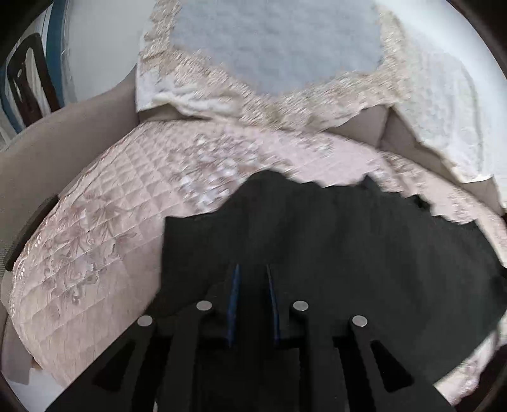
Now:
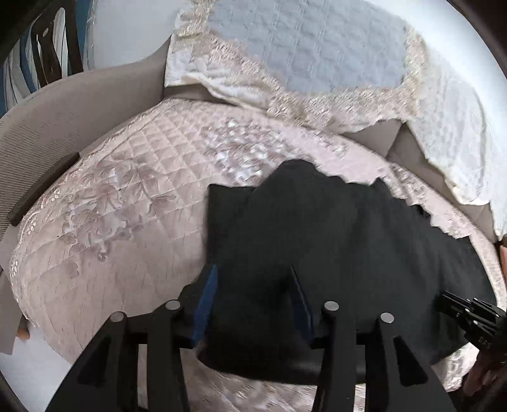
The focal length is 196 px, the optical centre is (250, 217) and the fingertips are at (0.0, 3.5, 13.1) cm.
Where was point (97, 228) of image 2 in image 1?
[70, 273]
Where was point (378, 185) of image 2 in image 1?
[366, 182]
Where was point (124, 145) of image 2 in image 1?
[95, 183]
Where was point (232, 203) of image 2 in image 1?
[190, 234]
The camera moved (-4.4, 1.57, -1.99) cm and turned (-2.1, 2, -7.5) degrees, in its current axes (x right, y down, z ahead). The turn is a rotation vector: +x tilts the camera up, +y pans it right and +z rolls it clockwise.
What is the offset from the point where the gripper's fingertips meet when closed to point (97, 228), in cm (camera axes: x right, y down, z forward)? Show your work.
In image 1: (70, 273)
Lens distortion: too large to triangulate
Depth by eye ≈ 13.7 cm
Right of the camera ≈ -14.0 cm
Down from the camera ≈ 1.0 cm
From the fingertips = (right, down, depth) - fingertips = (-14.0, 1.0, 13.7) - (0.0, 3.5, 13.1) = (-14.0, -2.5, 0.6) cm
Is that point where the fingertips would close? no
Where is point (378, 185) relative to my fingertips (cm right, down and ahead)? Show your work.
In image 1: (366, 182)
Lens distortion: too large to triangulate
Depth by eye ≈ 25.7 cm
Right of the camera ≈ 20.1 cm
Down from the camera ≈ -4.9 cm
From the fingertips = (right, down, depth) - fingertips = (20.1, -4.9, 25.7) - (0.0, 3.5, 13.1) = (20.1, -8.4, 12.6) cm
Is that point where the fingertips would close? no
